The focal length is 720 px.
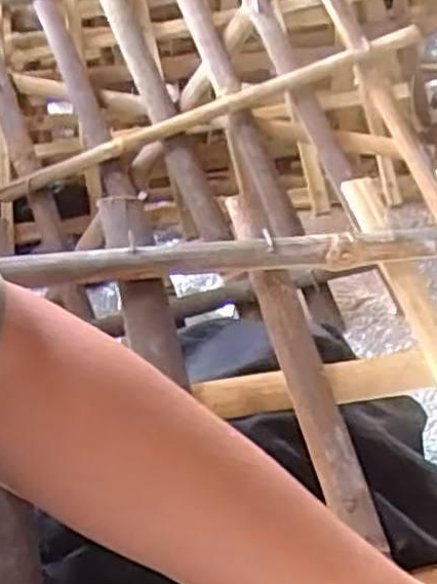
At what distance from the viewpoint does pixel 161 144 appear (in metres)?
0.768

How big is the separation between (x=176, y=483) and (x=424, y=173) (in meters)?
0.516

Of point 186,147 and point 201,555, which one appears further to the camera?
point 186,147

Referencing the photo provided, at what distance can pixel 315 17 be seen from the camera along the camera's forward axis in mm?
890

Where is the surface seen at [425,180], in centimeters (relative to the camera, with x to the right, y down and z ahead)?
(21.0, -11.4, 74.0)

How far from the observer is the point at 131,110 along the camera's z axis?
31.79 inches

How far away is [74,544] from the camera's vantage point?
1.252 feet

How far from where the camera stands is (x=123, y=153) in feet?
2.493

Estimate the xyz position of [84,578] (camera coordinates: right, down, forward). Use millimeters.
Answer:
(-69, 146, 376)

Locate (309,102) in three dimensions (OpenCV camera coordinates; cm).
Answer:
(10.1, -21.2, 79.9)

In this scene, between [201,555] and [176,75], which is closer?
[201,555]

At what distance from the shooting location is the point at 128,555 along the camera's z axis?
13.34 inches

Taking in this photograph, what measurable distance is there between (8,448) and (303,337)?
19.5 cm

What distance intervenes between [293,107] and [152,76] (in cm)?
16.8

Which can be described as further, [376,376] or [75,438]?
[376,376]

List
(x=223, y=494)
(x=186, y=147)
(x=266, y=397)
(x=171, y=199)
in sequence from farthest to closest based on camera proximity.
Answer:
(x=171, y=199) > (x=186, y=147) > (x=266, y=397) > (x=223, y=494)

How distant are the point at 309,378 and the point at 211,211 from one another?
14.55 inches

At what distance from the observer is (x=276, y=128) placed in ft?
2.584

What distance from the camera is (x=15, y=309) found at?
0.333 m

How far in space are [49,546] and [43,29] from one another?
2.163 ft

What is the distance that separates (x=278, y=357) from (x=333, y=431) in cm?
5.4

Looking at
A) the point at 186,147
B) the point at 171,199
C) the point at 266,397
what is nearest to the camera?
the point at 266,397

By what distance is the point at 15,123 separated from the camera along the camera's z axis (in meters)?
0.789
